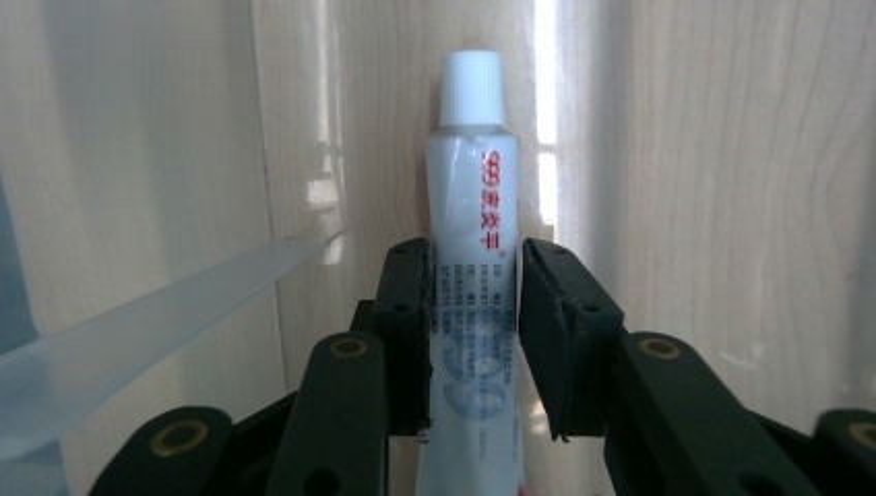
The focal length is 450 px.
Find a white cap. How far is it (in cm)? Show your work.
Position in the image: (472, 102)
Edges: (472, 52), (472, 122)
Size in pixels = 122 − 52 = 70 px
Actual size ≈ 1.3 cm
Distance from the camera = focal length × actual size ÷ size in pixels = 450 × 1.3 ÷ 70 = 8.4 cm
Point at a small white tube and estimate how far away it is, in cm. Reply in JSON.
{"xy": [470, 455], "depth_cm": 9.1}
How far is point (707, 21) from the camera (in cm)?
11.3
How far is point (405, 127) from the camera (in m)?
0.119
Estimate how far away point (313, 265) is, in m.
0.126
